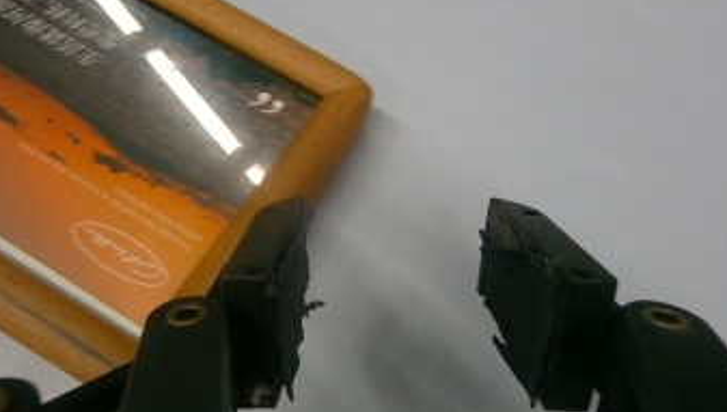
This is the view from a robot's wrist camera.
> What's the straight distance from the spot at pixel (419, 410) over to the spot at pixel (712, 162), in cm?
About 13 cm apart.
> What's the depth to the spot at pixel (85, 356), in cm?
I'd say 12 cm.
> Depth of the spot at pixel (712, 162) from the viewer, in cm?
That's 16 cm.
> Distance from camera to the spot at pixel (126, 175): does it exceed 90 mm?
Yes.
